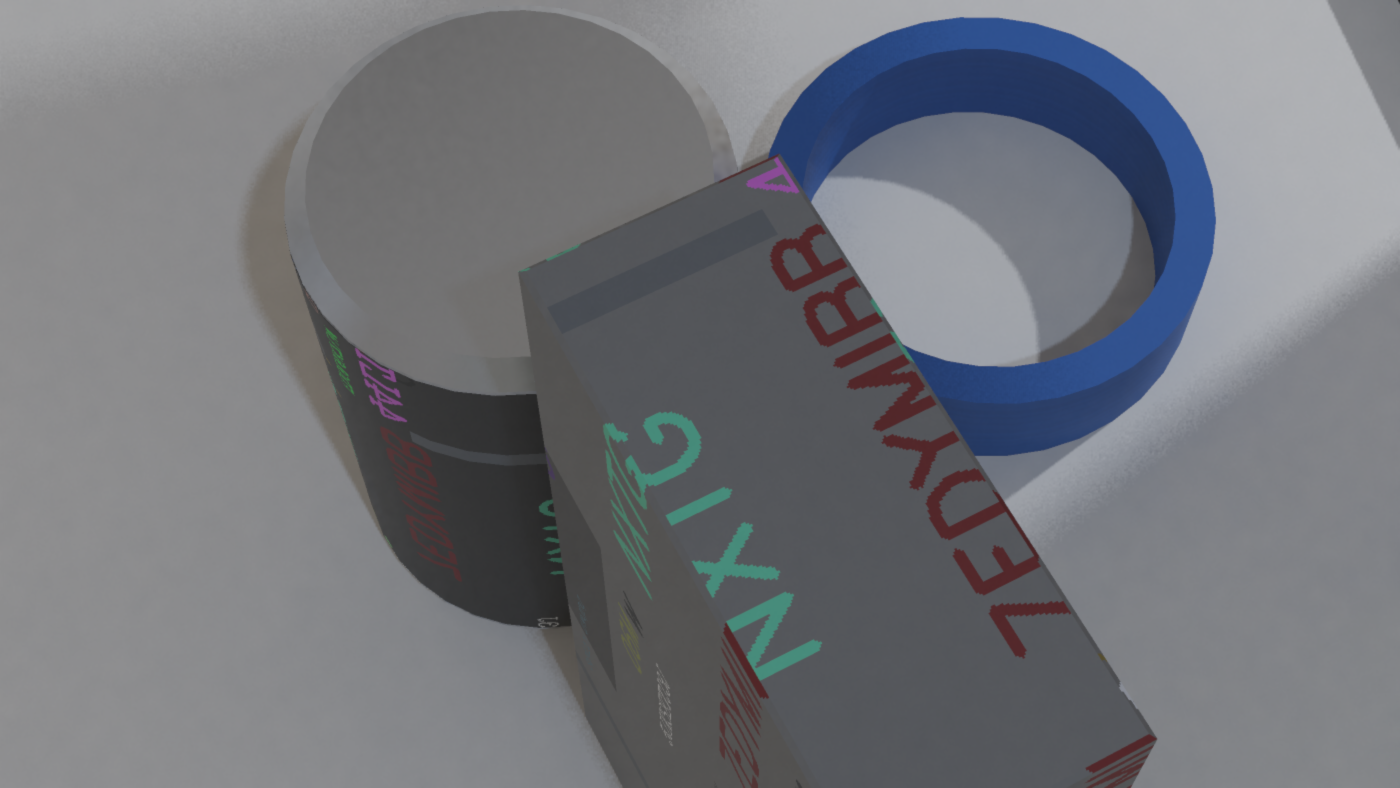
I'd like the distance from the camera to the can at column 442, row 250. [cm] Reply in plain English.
I'd say 36.3 centimetres.
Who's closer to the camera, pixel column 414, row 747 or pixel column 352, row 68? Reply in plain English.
Pixel column 352, row 68 is nearer the lens.
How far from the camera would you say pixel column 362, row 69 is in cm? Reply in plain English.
37.9 centimetres, roughly.
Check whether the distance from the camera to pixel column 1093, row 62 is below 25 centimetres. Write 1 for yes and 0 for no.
0
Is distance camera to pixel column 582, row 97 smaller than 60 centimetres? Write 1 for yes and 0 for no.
1
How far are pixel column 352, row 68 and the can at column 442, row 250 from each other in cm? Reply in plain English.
Looks like 4.1 centimetres.
